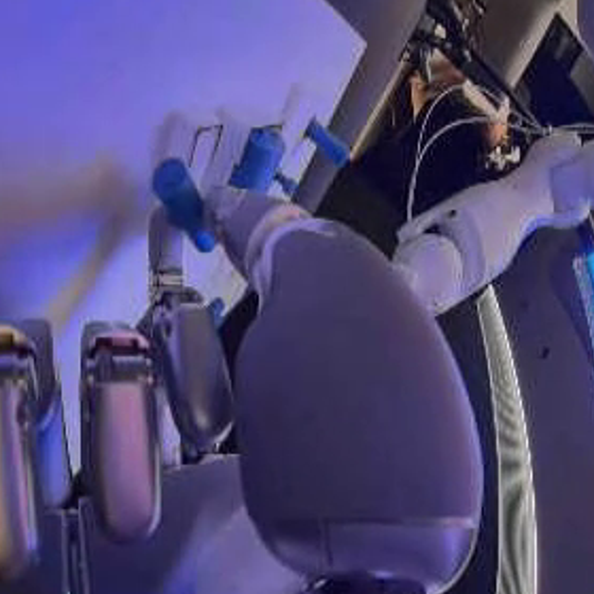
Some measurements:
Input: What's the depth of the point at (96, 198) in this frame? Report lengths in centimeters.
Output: about 8.8 cm
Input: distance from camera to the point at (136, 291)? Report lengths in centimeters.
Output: about 15.6 cm
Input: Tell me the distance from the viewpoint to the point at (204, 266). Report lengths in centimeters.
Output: about 24.8 cm
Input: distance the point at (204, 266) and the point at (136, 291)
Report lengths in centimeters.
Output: about 9.5 cm
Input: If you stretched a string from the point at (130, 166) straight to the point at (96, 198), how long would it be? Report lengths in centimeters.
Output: about 1.8 cm
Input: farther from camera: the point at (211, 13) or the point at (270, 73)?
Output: the point at (270, 73)
